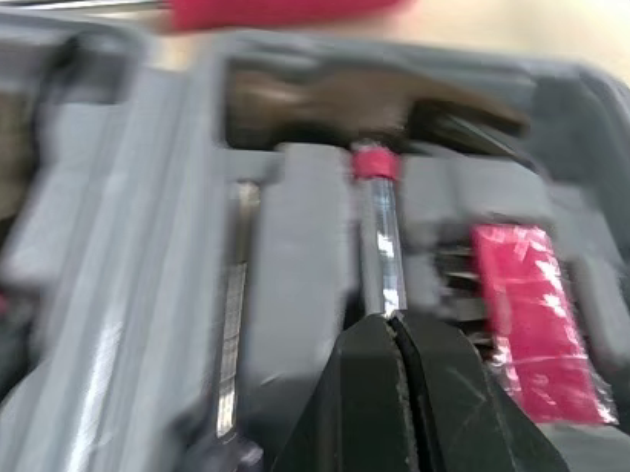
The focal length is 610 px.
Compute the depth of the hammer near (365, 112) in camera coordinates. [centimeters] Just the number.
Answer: 15.5
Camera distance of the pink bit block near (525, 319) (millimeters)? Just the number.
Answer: 113
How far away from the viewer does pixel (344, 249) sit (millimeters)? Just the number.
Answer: 126
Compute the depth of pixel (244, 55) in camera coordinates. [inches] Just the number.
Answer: 6.4
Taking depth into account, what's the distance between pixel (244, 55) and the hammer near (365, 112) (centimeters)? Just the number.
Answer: 3.6
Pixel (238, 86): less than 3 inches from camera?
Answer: nope
